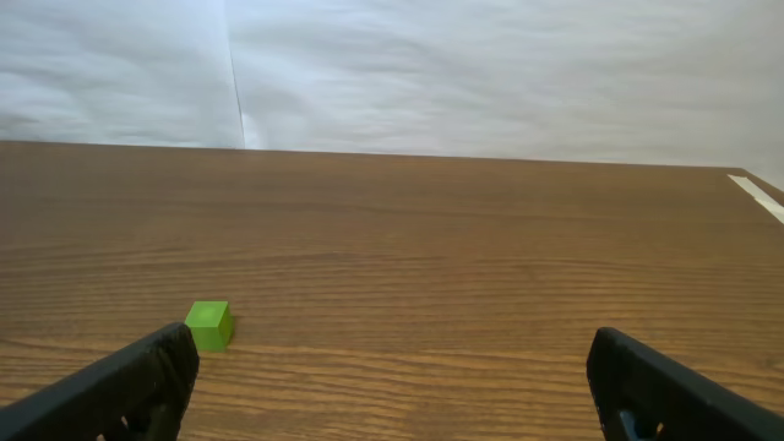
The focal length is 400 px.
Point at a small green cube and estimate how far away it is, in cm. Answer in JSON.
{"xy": [208, 320], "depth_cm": 30.1}
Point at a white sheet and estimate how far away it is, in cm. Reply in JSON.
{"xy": [118, 79], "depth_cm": 57.9}
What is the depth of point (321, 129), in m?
0.615
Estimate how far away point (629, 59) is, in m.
0.547
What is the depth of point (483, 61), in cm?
55.5
